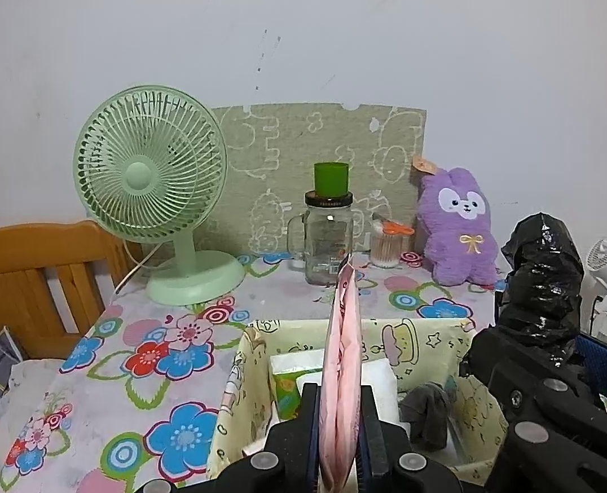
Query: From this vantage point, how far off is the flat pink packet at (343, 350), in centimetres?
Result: 9.9
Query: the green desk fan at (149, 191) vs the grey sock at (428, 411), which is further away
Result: green desk fan
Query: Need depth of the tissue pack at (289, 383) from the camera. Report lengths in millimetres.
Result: 252
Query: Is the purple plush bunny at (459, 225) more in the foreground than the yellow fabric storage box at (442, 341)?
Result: no
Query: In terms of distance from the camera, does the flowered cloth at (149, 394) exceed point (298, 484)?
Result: yes
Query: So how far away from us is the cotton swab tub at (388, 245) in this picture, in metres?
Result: 0.585
